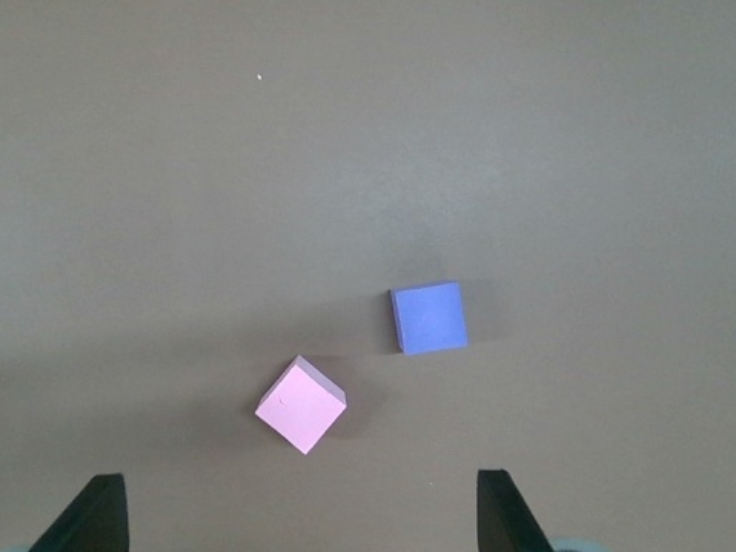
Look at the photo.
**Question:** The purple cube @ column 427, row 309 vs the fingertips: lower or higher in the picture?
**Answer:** higher

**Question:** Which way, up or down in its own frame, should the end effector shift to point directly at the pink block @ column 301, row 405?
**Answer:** down

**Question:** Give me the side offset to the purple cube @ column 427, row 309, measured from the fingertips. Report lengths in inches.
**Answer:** right 3.7

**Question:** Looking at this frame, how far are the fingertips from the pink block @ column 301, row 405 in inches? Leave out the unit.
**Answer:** 15.5

